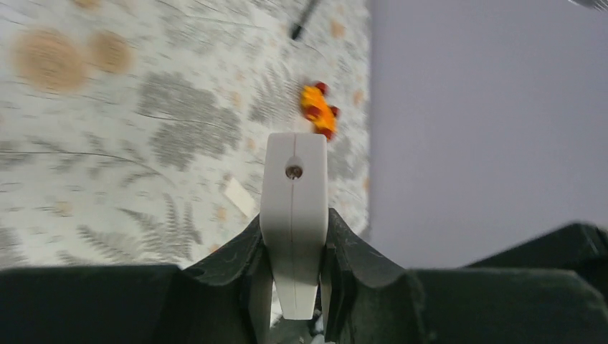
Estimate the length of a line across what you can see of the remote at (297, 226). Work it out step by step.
Actual size ≈ 2.0 cm
Edge pixels: (260, 226), (328, 226)
Size in pixels = 328 - 260 = 68 px
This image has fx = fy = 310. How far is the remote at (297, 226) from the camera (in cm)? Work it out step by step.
Distance = focal length × actual size / size in pixels = 310 × 2.0 / 68 = 9.1 cm
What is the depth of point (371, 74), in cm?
83.8
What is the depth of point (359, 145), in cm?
76.8
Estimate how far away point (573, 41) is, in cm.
63.4
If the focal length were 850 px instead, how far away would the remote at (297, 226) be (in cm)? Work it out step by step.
Distance = focal length × actual size / size in pixels = 850 × 2.0 / 68 = 25.0 cm
